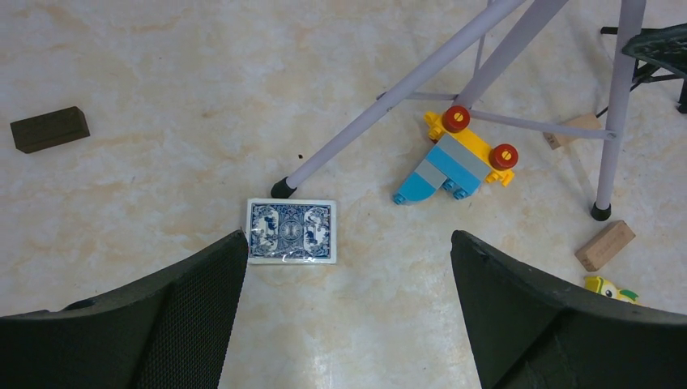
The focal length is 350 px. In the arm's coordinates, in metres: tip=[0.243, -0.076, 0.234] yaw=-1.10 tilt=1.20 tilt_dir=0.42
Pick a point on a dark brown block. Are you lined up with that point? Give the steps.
Dark brown block: pixel (58, 127)
Spot straight below the gripper: (318, 283)
Offset right in the image ≈ -0.267 m
Offset up in the image ≈ 0.145 m
Image right, in the arm's axes = (cos(yaw), sin(yaw)) = (cos(-1.10), sin(-1.10)) = (0.454, -0.891)
Image up, in the arm's axes = (-sin(yaw), cos(yaw)) = (0.891, 0.454)
Move = offset right · image right + offset up · image up = -0.267 · (0.454, -0.891) + 0.145 · (0.891, 0.454) = (0.008, 0.304) m
Target = tip + move = (0.243, -0.076) + (0.008, 0.304) = (0.251, 0.228) m
Distance to move = √(0.008² + 0.304²) = 0.304 m
Lined up (within 0.02 m)? 0.304 ≥ 0.02, so no
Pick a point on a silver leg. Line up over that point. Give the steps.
Silver leg: pixel (616, 125)
Spot straight below the gripper: (318, 283)
Offset right in the image ≈ 0.251 m
Offset up in the image ≈ 0.129 m
Image right, in the arm's axes = (cos(yaw), sin(yaw)) = (cos(-1.10), sin(-1.10)) = (0.454, -0.891)
Image up, in the arm's axes = (-sin(yaw), cos(yaw)) = (0.891, 0.454)
Move = offset right · image right + offset up · image up = 0.251 · (0.454, -0.891) + 0.129 · (0.891, 0.454) = (0.229, -0.165) m
Target = tip + move = (0.243, -0.076) + (0.229, -0.165) = (0.472, -0.241) m
Distance to move = √(0.229² + (-0.165)²) = 0.282 m
Lined up before moving (within 0.02 m)? 0.282 ≥ 0.02, so no
